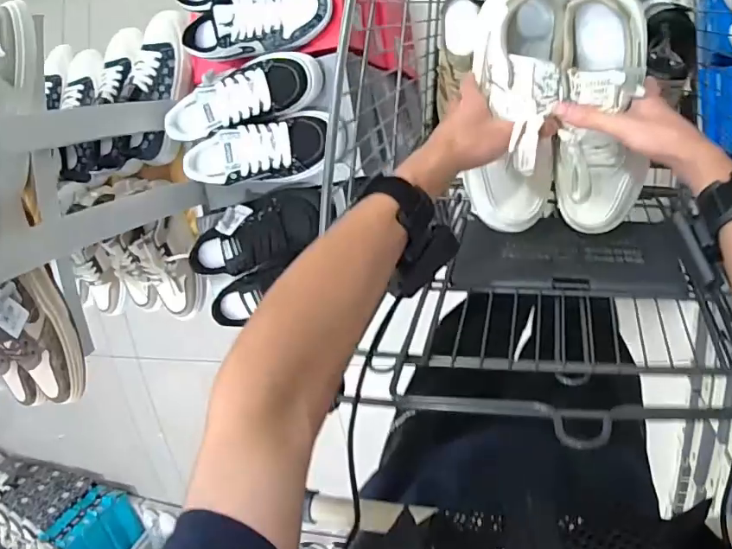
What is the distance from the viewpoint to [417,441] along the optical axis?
0.587 m

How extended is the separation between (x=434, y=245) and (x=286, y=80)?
1.632 feet

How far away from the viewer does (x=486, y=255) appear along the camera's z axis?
1.996 ft

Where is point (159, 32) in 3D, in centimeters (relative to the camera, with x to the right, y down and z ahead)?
(-41.7, -45.1, 89.3)

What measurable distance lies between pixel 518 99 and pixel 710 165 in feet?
0.631

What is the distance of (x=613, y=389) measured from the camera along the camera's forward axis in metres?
0.646

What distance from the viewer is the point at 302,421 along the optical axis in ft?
1.014

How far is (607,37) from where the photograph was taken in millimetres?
460

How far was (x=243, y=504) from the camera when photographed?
0.797 ft

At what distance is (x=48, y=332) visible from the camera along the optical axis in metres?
0.654

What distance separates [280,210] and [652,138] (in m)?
0.611

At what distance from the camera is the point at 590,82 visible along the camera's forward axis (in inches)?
17.01

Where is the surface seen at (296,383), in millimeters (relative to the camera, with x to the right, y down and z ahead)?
(-43, 63, 310)

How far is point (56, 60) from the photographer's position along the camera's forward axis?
102.2 centimetres

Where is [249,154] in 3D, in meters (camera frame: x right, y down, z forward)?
(-0.189, -0.187, 0.817)
